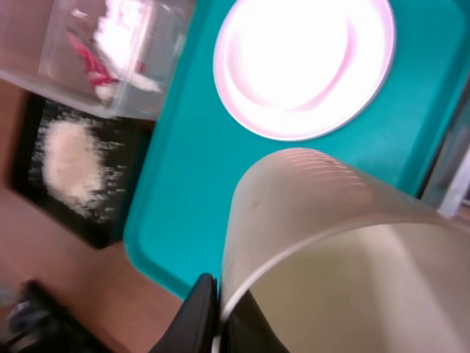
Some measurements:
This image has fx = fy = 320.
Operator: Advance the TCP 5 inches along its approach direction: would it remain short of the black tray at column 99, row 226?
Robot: Yes
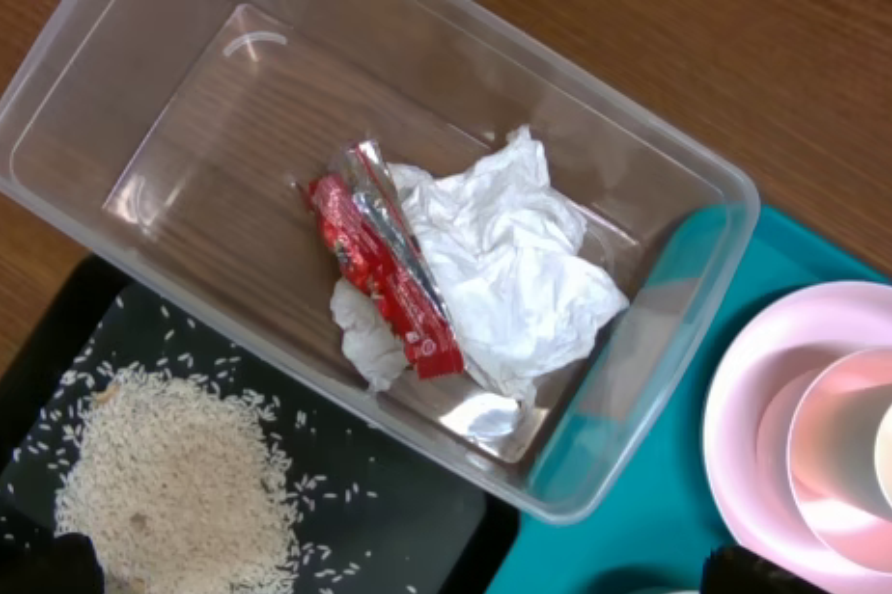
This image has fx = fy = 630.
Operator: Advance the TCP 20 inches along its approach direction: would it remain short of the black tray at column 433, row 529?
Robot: No
